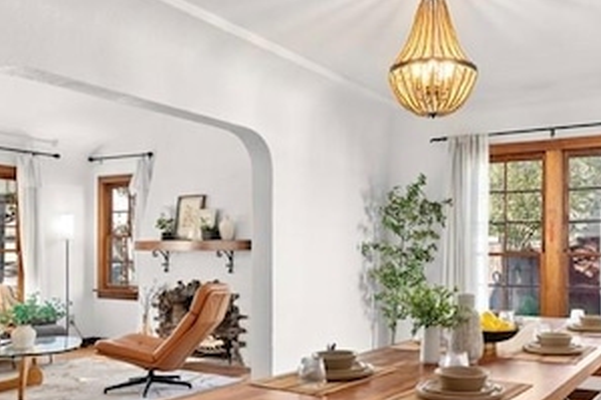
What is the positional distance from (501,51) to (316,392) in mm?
3185

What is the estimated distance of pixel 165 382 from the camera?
605 cm

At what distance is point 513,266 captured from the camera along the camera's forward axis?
547cm

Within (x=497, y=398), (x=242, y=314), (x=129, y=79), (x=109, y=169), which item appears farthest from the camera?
(x=109, y=169)

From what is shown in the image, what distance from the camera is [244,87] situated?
4633 mm

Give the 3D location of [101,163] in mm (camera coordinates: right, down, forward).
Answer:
(-2425, -420, 9106)

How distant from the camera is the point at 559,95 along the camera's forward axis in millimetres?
5302

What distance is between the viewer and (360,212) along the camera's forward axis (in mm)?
5788

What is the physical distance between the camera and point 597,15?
3737 millimetres

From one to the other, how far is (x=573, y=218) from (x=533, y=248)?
42cm

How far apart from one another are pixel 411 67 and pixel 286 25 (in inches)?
56.1

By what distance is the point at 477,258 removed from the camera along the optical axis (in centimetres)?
549

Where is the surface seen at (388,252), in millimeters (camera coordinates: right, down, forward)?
(783, 459, 5783)

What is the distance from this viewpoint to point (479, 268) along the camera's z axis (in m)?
5.48

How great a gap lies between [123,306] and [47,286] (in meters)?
1.00

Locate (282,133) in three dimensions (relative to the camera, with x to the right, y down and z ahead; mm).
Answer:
(-103, -468, 4974)

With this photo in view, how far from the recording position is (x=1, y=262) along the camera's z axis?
877cm

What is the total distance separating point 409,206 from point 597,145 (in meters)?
1.66

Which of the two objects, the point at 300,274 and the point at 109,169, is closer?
the point at 300,274

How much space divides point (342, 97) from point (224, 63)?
1374 millimetres

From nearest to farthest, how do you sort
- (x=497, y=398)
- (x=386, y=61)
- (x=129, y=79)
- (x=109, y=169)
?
(x=497, y=398) < (x=129, y=79) < (x=386, y=61) < (x=109, y=169)

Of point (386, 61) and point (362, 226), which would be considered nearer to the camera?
point (386, 61)

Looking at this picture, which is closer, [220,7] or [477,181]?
[220,7]
